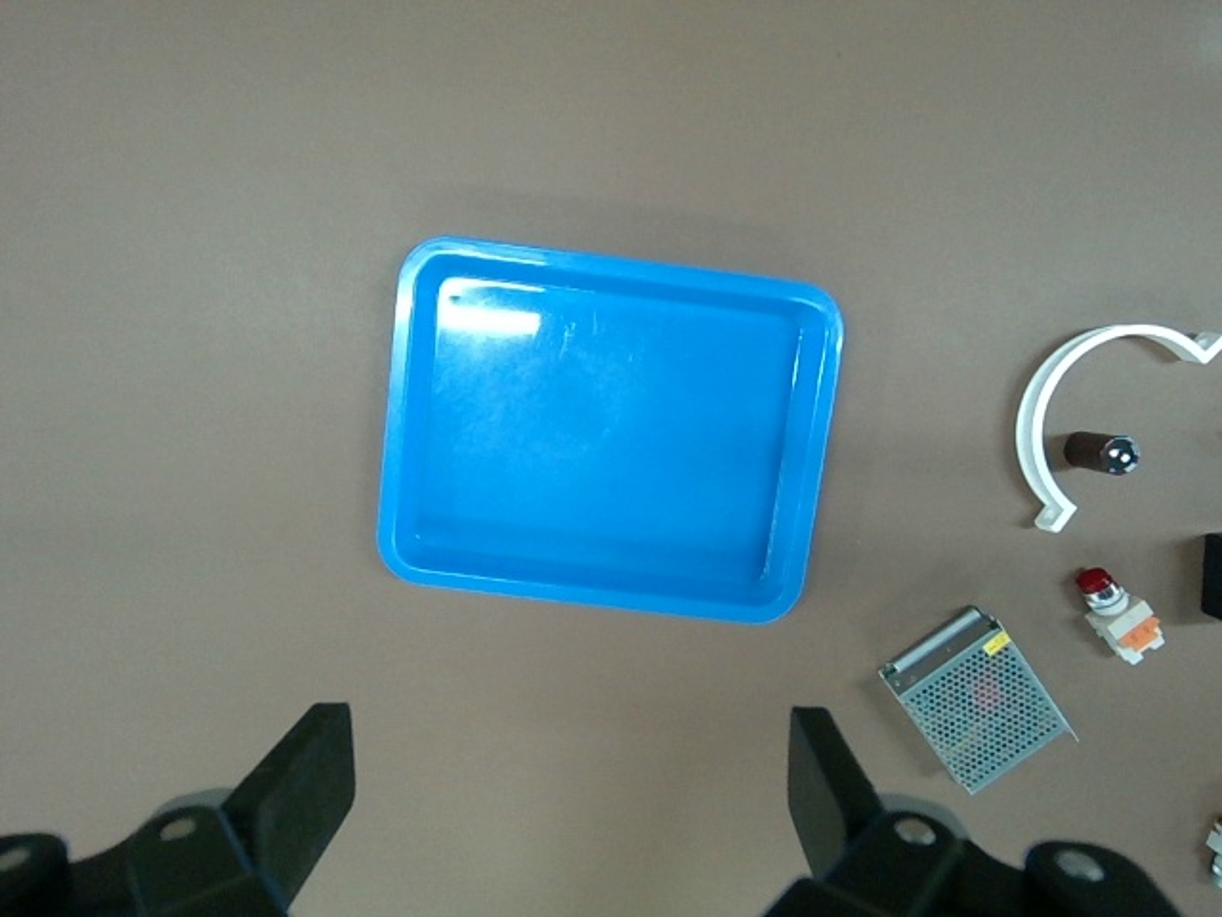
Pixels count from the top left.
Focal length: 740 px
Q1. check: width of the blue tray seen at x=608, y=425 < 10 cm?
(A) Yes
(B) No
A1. (B)

